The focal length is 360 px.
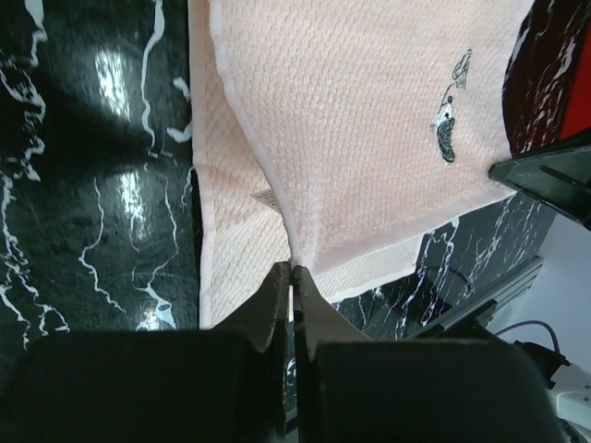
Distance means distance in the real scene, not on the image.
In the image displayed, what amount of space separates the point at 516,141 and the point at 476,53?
19.8 cm

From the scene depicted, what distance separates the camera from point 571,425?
0.474m

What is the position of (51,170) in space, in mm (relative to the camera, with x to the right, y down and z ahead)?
(-104, -23, 150)

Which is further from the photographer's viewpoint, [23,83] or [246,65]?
[246,65]

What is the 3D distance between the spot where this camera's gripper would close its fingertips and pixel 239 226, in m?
0.078

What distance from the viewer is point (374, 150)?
0.236 metres

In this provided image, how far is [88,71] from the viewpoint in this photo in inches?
5.62

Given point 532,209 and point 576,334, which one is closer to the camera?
point 532,209

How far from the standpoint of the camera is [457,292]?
529 millimetres

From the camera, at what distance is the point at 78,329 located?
0.190 metres

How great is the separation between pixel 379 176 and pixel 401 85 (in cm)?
6.1

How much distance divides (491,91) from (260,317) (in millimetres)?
292

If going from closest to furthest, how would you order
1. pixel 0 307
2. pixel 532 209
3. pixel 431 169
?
1. pixel 0 307
2. pixel 431 169
3. pixel 532 209

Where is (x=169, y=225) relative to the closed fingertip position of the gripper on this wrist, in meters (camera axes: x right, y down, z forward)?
(-0.067, -0.019, 0.046)

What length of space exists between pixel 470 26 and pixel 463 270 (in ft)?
1.116

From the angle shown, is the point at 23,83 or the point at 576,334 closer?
the point at 23,83

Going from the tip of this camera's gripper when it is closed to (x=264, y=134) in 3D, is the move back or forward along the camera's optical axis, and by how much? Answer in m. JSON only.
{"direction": "forward", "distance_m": 0.029}

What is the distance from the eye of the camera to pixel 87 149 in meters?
0.155

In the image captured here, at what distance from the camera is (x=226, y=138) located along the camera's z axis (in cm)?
19.1

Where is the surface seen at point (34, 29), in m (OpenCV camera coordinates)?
(-0.094, -0.070, 0.128)

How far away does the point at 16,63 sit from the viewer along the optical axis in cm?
12.9

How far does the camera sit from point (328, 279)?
0.300 metres

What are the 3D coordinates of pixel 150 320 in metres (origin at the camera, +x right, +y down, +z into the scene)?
(-0.088, 0.058, 0.217)

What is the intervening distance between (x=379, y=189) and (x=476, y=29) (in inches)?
5.62

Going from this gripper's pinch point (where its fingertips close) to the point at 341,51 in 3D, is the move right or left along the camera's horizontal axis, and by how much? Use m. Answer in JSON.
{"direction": "right", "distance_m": 0.027}

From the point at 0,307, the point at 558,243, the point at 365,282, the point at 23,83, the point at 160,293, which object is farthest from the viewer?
the point at 558,243

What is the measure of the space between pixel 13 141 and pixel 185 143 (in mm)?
69
